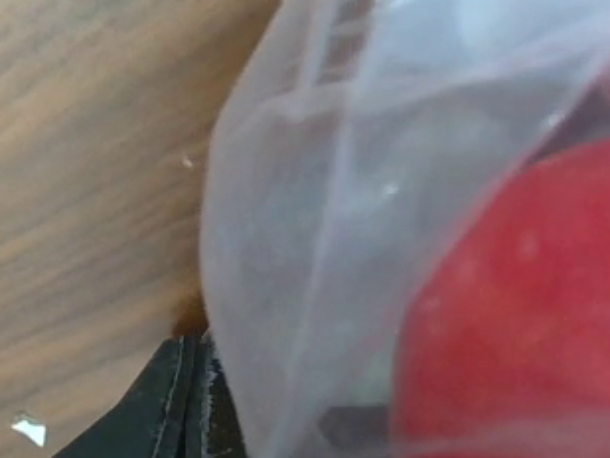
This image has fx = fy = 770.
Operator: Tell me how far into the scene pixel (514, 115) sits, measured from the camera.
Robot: 0.121 metres
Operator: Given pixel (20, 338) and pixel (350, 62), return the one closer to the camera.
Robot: pixel (350, 62)
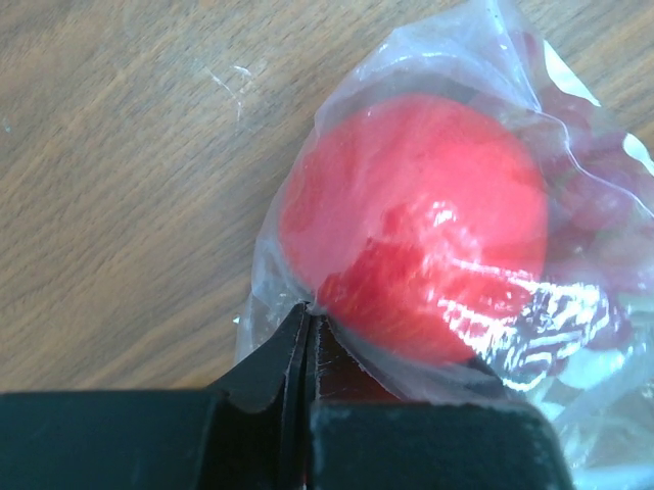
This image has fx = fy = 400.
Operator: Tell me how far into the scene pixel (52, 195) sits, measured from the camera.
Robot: 0.162 metres
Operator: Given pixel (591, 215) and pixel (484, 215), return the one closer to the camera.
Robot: pixel (484, 215)
